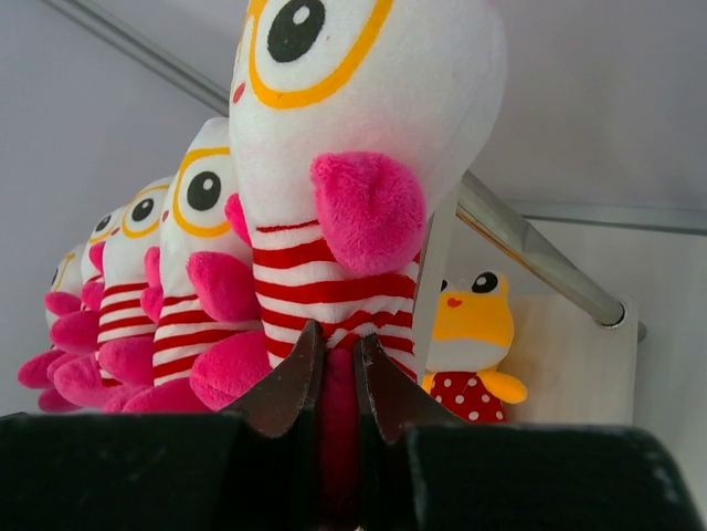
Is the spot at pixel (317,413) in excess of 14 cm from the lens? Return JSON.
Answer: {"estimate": false}
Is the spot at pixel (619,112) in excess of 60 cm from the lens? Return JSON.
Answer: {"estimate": false}
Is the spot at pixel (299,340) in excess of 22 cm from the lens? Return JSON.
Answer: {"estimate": false}
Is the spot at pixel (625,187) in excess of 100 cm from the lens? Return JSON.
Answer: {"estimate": false}
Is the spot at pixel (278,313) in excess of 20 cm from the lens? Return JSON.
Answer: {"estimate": false}
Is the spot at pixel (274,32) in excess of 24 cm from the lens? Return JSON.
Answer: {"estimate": false}
